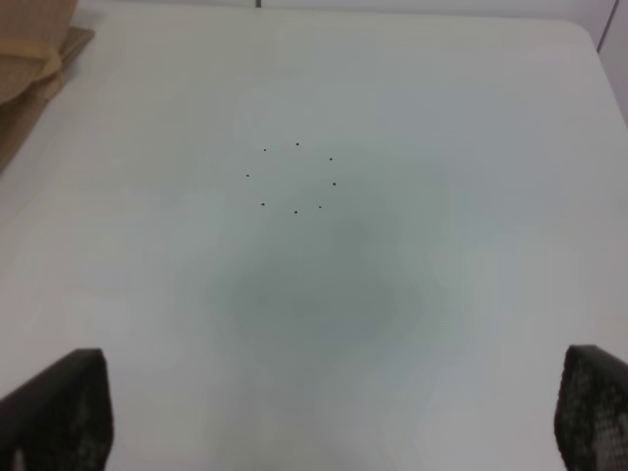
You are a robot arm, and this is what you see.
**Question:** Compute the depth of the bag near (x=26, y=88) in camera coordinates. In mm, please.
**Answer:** 553 millimetres

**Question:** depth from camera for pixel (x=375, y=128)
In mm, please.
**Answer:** 567 millimetres

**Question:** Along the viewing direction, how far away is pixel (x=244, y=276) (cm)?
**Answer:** 44.8 centimetres

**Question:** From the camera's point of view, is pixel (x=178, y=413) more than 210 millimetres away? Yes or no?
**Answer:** yes

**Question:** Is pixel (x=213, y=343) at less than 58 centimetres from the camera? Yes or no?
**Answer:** yes

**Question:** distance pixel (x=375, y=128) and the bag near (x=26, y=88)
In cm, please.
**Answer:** 32.4 centimetres

